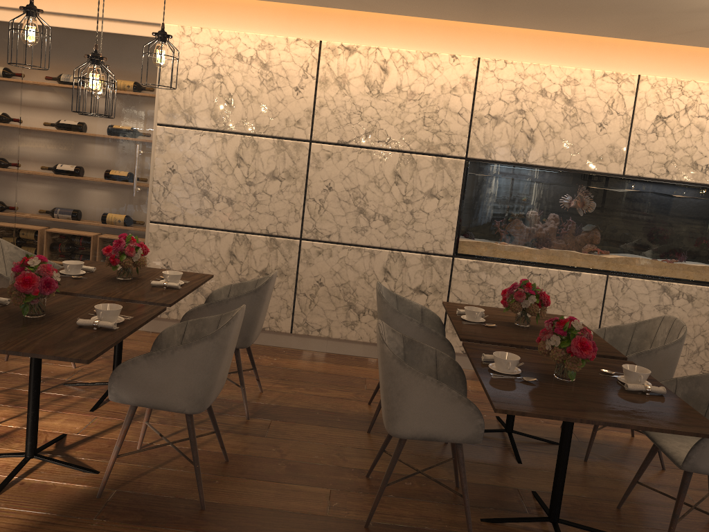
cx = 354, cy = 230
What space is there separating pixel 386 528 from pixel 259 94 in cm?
334

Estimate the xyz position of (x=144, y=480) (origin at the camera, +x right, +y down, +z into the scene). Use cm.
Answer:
(-99, 118, 289)

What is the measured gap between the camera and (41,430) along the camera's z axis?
3.25 metres

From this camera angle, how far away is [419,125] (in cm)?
485

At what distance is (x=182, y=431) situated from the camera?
11.2 feet

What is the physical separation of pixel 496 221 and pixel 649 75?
162 centimetres

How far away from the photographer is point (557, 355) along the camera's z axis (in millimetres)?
2718

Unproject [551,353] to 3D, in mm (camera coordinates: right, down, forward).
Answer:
(882, 552, 2745)

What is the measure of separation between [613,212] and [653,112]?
2.72ft

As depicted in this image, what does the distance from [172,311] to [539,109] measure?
338cm

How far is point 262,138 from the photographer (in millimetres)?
4903

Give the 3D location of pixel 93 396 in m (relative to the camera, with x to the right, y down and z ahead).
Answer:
(-1.59, 1.02, 3.75)

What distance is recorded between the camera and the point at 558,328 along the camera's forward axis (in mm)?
2761

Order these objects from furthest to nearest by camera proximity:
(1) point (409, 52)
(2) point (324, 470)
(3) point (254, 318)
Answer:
(1) point (409, 52) → (3) point (254, 318) → (2) point (324, 470)

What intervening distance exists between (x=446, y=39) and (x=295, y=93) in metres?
1.26

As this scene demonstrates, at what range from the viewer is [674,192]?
191 inches

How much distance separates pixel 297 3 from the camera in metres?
4.32

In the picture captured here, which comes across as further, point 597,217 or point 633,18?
point 597,217

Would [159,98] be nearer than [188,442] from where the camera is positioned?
No

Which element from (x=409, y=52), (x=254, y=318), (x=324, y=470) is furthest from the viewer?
(x=409, y=52)

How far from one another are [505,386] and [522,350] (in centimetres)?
64

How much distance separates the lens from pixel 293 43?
15.8ft

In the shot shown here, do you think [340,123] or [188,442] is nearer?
[188,442]
